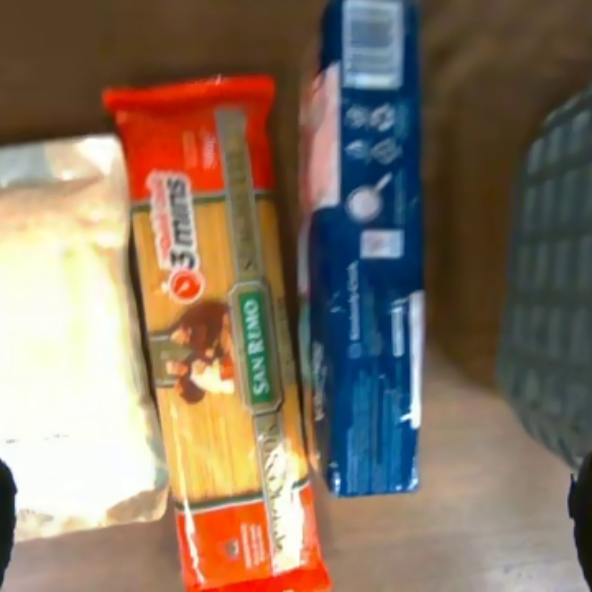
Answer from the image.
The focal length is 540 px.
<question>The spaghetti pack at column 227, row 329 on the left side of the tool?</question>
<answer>Yes</answer>
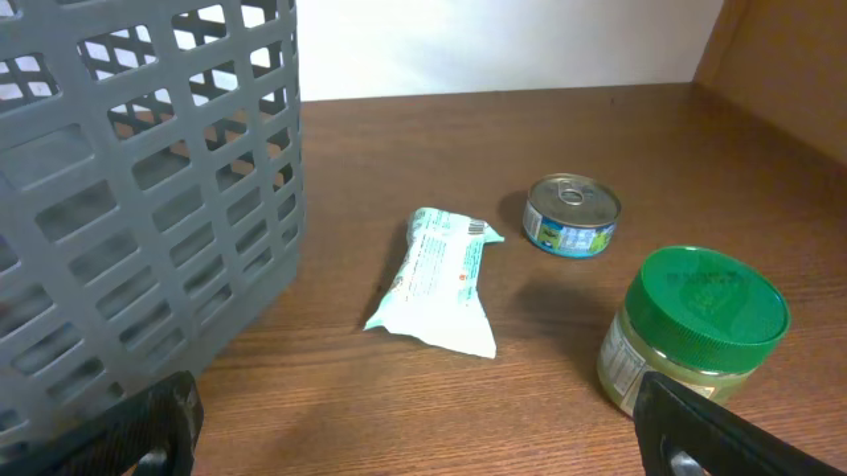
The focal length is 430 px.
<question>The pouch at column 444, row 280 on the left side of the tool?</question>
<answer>No</answer>
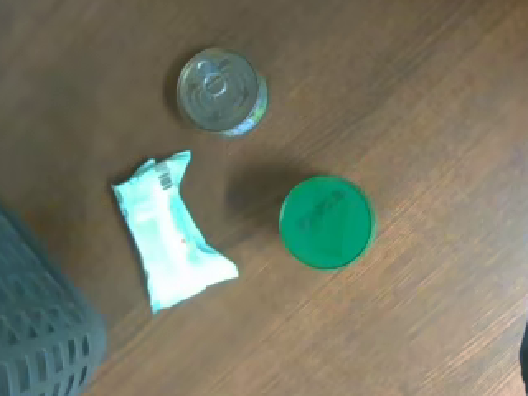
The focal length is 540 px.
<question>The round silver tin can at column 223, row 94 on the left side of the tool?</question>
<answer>Yes</answer>
